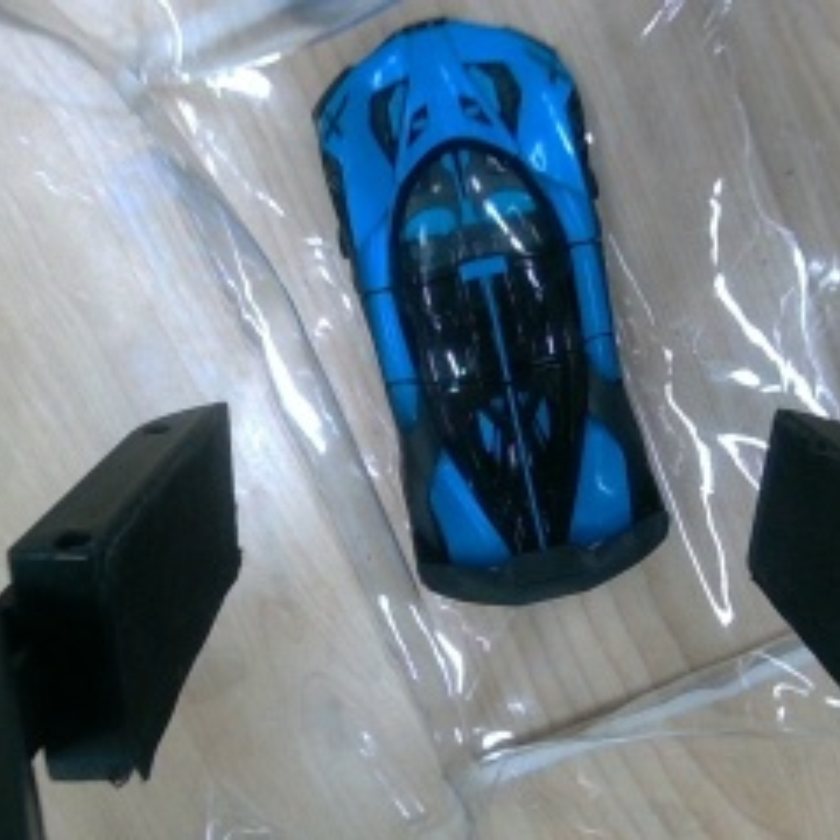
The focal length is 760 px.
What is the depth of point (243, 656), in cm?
24.5
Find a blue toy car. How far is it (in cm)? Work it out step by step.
Location: (449, 120)
Edge pixels: (373, 334), (602, 286)
Size in pixels = √((602 - 373)² + (334 - 286)²) = 234 px
Actual size ≈ 6.1 cm
Depth = focal length × actual size / size in pixels = 760 × 6.1 / 234 = 19.8 cm
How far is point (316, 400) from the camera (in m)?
0.227
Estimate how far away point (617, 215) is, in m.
0.217
